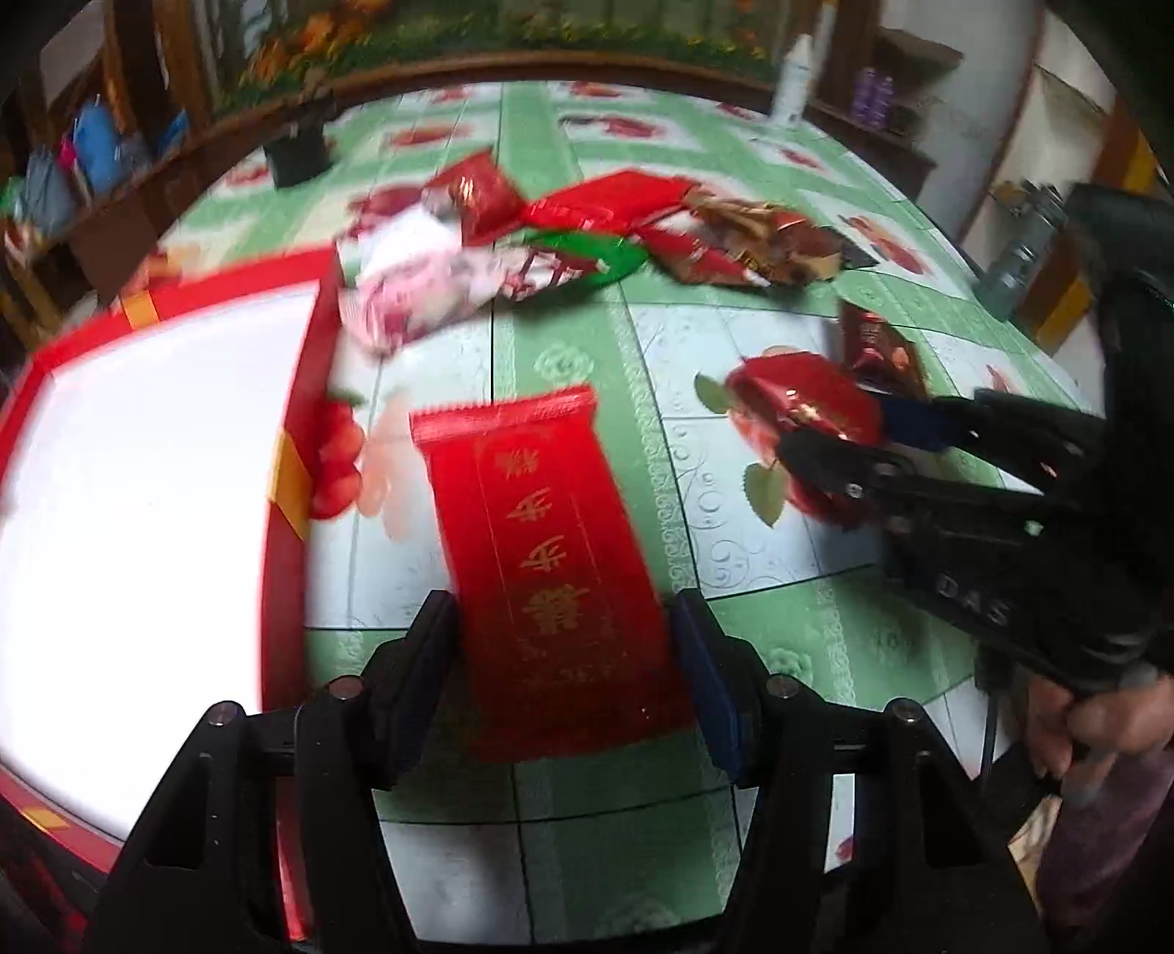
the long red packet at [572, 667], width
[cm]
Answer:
5.0 cm.
